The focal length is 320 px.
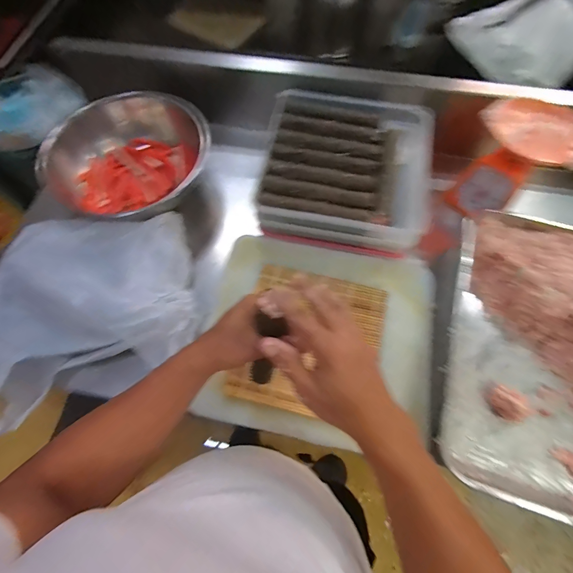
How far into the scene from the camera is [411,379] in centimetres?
52.1

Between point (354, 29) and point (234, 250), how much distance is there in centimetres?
162.8

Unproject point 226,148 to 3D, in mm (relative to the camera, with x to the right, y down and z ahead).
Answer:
(-135, -311, 719)

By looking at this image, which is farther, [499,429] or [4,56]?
[4,56]

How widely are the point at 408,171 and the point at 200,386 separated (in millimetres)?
555

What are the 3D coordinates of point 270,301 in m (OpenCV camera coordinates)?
(-0.017, 0.016, 0.343)

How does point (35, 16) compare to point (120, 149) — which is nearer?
point (120, 149)

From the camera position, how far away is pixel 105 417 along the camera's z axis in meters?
0.35

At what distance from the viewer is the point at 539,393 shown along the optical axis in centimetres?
54.9

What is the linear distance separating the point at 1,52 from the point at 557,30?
208.7 centimetres

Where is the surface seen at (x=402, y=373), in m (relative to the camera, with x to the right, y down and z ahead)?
(0.191, 0.143, 0.524)

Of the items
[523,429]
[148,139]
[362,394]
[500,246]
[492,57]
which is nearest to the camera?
[362,394]

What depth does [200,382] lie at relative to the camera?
1.214 feet

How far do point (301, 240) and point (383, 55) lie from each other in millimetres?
1246

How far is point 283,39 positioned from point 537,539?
7.371 feet

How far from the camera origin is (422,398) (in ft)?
1.68

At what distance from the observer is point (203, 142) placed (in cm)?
63.1

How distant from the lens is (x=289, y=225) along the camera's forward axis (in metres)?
0.60

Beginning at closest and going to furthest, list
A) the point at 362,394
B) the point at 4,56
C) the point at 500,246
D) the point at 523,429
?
1. the point at 362,394
2. the point at 523,429
3. the point at 500,246
4. the point at 4,56

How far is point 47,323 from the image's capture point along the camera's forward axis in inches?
19.45

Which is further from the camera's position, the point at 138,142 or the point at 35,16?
the point at 35,16

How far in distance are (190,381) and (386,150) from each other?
1.735ft

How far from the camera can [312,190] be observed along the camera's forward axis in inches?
23.18
